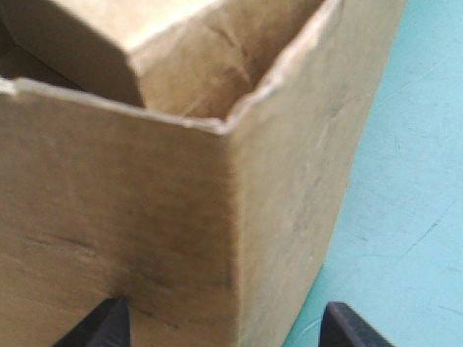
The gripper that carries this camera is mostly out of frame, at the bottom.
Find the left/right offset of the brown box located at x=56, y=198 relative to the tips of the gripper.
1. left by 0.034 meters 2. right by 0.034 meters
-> 1.
